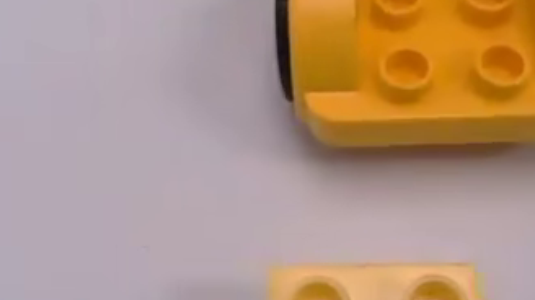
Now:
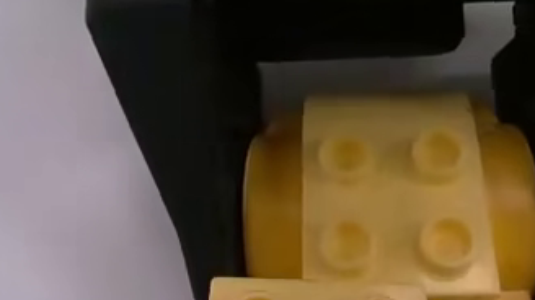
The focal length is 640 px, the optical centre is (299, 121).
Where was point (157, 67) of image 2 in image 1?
out of view
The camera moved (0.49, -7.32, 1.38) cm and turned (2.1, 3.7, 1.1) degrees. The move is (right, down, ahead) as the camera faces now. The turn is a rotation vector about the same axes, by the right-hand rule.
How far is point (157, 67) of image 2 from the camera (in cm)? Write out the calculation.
In image 1: out of view, so can't triangulate
Estimated depth: about 10.5 cm
